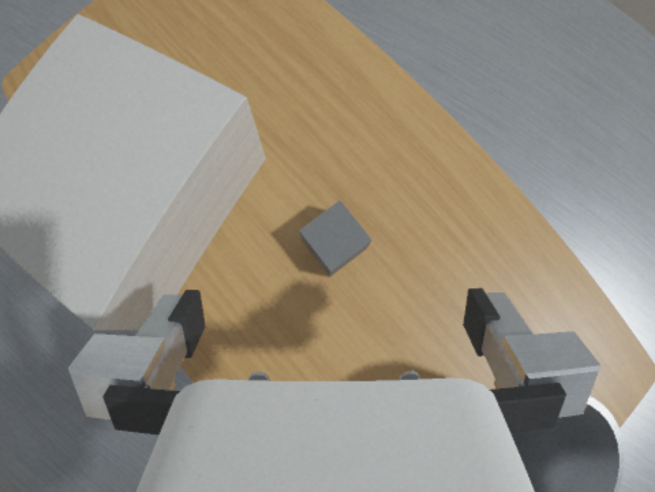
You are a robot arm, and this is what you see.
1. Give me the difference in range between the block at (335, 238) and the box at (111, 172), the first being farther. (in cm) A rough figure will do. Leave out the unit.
5
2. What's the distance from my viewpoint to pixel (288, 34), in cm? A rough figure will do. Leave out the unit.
28
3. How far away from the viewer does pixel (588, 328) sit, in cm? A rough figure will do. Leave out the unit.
25
